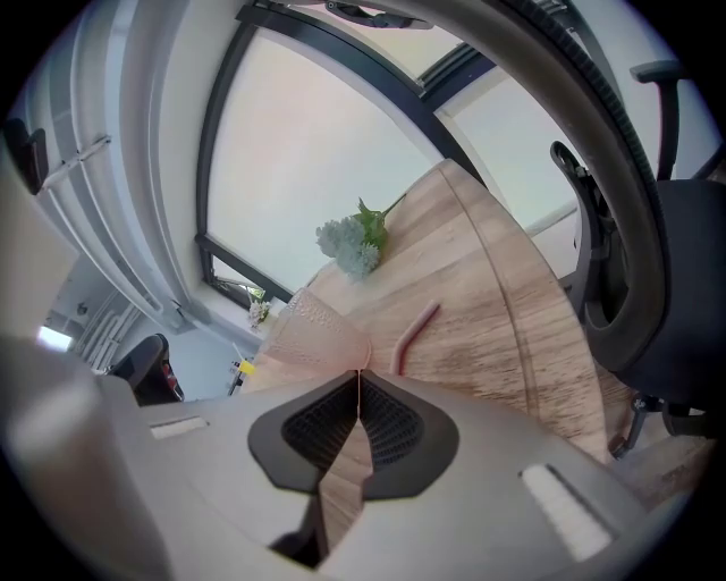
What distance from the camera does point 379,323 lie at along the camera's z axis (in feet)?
0.673

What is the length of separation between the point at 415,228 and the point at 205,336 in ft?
11.097

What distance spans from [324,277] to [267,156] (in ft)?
2.519

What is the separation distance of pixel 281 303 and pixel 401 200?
177.1cm

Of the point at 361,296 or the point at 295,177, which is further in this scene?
the point at 295,177

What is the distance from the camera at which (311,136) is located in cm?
62.7

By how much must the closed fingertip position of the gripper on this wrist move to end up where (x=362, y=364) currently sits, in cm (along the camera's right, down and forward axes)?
(0.7, 3.1, 7.0)

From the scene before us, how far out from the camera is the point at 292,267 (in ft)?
4.442

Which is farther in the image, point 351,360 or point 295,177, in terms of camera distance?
point 295,177

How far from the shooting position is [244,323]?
79.60 inches

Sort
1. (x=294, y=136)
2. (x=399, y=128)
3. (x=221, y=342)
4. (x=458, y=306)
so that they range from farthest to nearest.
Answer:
1. (x=221, y=342)
2. (x=294, y=136)
3. (x=399, y=128)
4. (x=458, y=306)

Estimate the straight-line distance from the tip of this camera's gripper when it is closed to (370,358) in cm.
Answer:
8.1

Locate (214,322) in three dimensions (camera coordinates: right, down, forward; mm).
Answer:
(-2361, 567, 2222)

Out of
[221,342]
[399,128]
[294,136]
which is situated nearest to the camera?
[399,128]

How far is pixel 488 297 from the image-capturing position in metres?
0.113

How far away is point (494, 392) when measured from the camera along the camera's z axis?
7.6 cm

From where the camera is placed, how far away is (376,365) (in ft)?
0.553

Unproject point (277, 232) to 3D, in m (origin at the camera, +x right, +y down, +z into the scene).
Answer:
(-0.598, -0.389, 1.104)

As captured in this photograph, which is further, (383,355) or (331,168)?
(331,168)

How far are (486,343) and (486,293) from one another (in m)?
0.040

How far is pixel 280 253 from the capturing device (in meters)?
1.257

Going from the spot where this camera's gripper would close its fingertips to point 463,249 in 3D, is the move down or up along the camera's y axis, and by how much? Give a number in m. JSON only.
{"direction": "up", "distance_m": 0.093}

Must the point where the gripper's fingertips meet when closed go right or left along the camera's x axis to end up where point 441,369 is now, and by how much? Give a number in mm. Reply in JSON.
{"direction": "right", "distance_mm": 65}

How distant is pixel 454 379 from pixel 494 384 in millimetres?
27

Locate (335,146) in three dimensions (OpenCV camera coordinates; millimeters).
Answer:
(-125, -644, 653)

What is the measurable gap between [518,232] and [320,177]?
0.908 m

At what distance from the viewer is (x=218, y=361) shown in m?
2.168
